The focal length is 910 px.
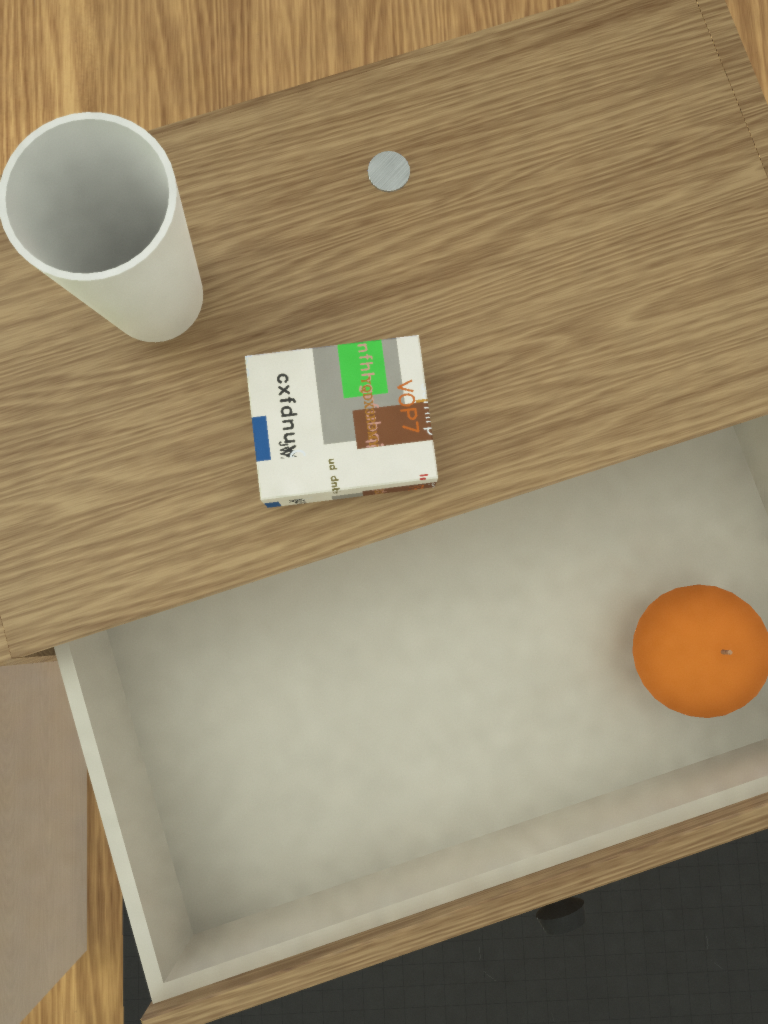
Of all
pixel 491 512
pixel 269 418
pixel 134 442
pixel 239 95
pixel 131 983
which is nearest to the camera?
pixel 269 418

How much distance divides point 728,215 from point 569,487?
183mm

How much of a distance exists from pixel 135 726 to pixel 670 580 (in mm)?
345

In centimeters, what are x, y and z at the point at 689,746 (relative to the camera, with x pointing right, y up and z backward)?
(18.8, -14.4, -55.8)

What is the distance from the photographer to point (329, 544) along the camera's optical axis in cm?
46.3

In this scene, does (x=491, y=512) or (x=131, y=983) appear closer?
(x=491, y=512)

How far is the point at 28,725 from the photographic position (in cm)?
138.3

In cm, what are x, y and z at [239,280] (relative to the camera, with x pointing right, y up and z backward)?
(-7.7, 12.3, -48.1)

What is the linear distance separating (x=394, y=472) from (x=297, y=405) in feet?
0.189

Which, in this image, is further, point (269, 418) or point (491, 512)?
point (491, 512)

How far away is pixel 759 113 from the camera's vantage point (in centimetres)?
49.4

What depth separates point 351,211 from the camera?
486 mm

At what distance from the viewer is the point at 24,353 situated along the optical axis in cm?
47.5

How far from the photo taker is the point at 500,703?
1.840ft

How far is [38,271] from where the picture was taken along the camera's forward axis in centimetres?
48.1

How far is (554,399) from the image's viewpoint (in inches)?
18.63

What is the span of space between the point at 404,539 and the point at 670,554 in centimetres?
16.8
